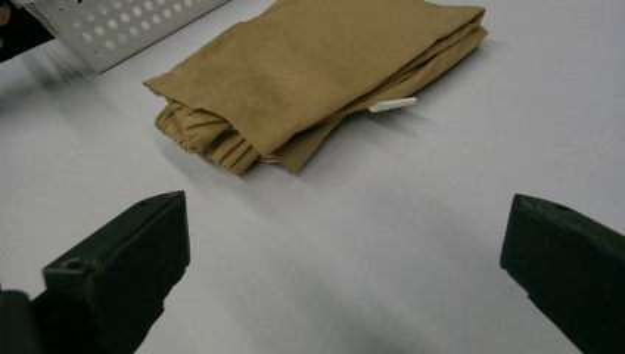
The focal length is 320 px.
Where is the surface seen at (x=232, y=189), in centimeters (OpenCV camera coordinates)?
(-5.3, 0.8, 21.3)

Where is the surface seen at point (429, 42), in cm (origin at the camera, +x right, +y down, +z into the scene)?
(8.2, -9.4, 22.2)

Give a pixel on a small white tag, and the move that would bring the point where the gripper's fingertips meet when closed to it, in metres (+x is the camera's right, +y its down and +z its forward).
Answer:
(392, 105), offset (0.042, -0.051, 0.089)

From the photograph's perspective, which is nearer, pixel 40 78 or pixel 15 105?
pixel 15 105

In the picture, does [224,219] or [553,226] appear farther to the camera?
[224,219]

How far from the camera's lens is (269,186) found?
0.209 metres

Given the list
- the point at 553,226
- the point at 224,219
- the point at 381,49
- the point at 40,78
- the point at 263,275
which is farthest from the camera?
the point at 40,78

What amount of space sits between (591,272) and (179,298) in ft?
0.569

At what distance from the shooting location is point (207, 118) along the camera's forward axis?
20.2 cm

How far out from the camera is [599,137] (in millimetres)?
179

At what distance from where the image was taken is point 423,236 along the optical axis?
0.165 metres

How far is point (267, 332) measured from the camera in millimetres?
151

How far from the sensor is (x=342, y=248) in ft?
0.559

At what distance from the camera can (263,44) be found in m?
0.277

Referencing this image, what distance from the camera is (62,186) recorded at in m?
0.252

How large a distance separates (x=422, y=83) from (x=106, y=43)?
1.112 ft

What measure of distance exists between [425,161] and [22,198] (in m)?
0.305

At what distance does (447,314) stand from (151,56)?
388 mm
